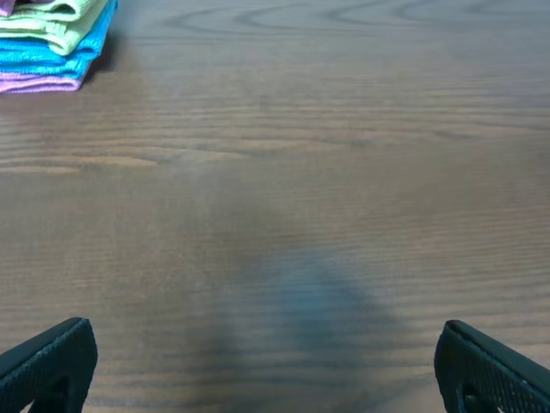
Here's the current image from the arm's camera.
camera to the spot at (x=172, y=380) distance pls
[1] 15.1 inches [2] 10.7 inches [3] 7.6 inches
[3] 7.6 inches
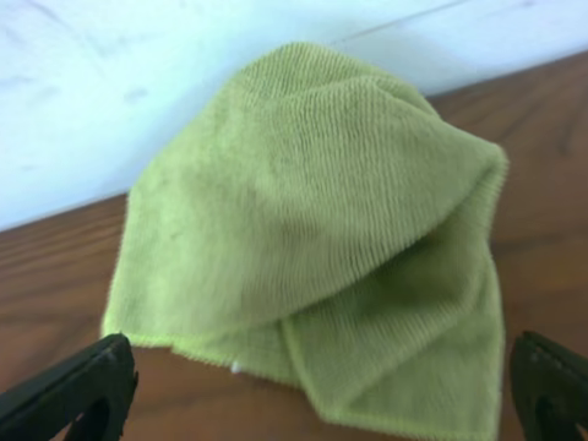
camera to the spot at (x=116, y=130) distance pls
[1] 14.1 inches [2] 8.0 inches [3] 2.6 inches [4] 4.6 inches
[2] 8.0 inches
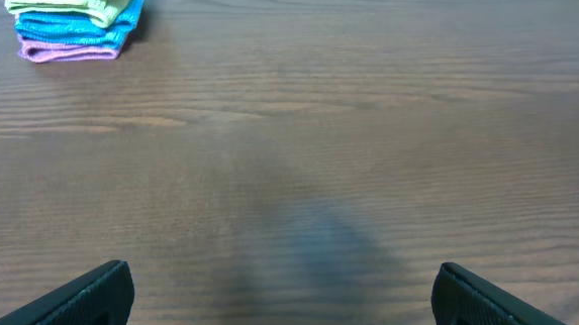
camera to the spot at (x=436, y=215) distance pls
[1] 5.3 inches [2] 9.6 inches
[2] 9.6 inches
